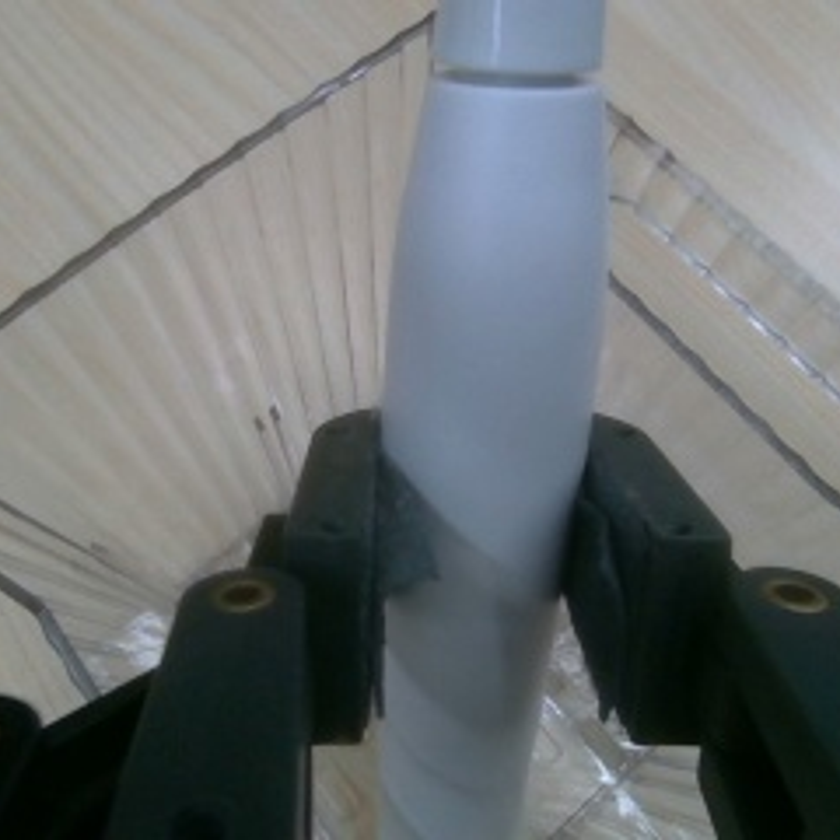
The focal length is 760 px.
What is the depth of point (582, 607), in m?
0.089
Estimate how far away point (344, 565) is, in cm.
7.2
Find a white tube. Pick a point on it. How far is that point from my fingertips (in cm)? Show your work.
Where the fingertips would meet: pixel (461, 463), depth ~ 11.2 cm
White tube: pixel (502, 236), depth ~ 7.8 cm
Ahead = object depth - fingertip depth = 7.8 - 11.2 = -3.4 cm
Right of the fingertips ~ 0.2 cm
Down from the fingertips ~ -2.5 cm
Total distance = sqrt(ahead**2 + right**2 + down**2) = sqrt((-3.4)**2 + 0.2**2 + (-2.5)**2) = 4.2 cm
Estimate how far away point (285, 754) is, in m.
0.051
